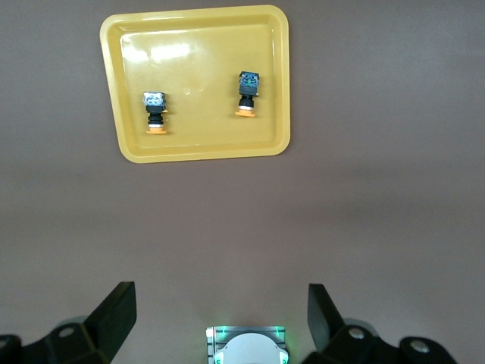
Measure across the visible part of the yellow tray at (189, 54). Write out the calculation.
Real size ≈ 33.4 cm
Opposite edges: (109, 90), (288, 78)
Apparent size = sqrt((288 - 109)^2 + (90 - 78)^2) = 179 px
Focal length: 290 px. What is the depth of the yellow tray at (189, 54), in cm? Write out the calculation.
Depth = focal length * real size / apparent size = 290 * 33.4 / 179 = 54.1 cm
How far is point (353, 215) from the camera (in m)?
0.64
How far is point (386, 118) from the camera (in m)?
0.58
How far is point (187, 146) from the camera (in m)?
0.60
